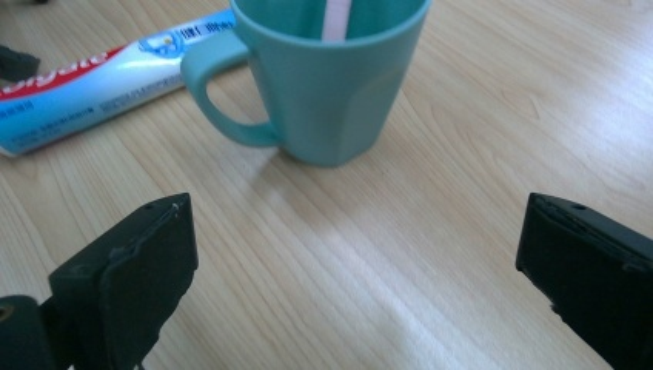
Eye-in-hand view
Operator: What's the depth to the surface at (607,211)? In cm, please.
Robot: 20.1 cm.
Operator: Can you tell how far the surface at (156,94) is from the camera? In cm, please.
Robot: 23.1 cm.
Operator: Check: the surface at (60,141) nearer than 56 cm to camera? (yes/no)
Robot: Yes.
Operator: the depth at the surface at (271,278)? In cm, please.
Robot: 18.2 cm.
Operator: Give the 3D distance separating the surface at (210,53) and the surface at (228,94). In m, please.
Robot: 0.112 m.
